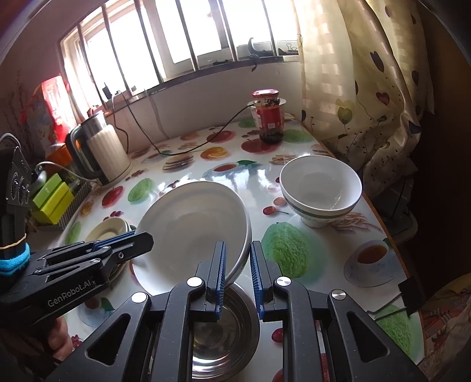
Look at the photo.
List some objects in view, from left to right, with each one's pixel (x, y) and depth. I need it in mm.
1. electric kettle: [94, 145], 401 mm
2. stainless steel bowl: [222, 348], 152 mm
3. glass jar with red lid: [269, 122], 410 mm

